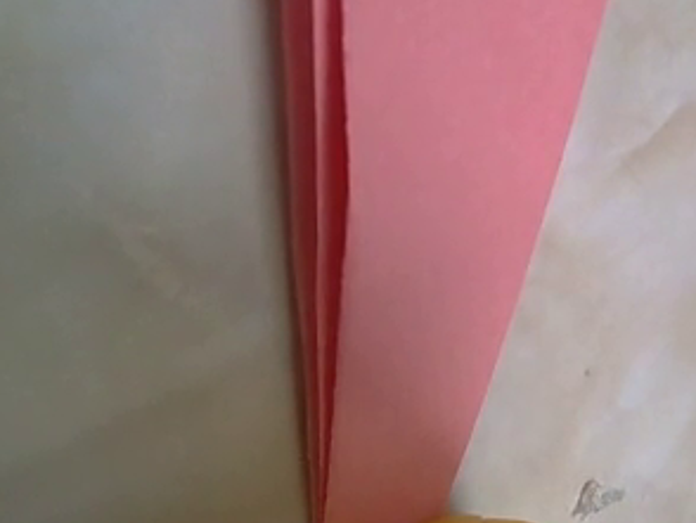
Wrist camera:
(1) Please report the distance between the lens and the paper at pixel column 465, row 5.
Solution: 6.9 cm.
(2) Estimate depth: the spot at column 671, row 155.
Solution: 10.3 cm.
(3) What's the depth of the spot at column 434, row 259 in this frame?
Solution: 7.7 cm.
(4) Along the camera's optical axis, how much farther is the spot at column 602, row 289 than the spot at column 150, row 275?
Solution: 3.9 cm.
(5) Which is nearer to us in this shot, the spot at column 318, row 131 or the spot at column 538, row 360?
Solution: The spot at column 318, row 131.
(6) Where along the depth axis is the spot at column 344, row 341, counting from the camera?
Solution: 7.3 cm.
(7) Estimate how far the paper at pixel column 465, row 5 lies from the spot at column 602, row 289 in the physical scene.
Solution: 4.3 cm.
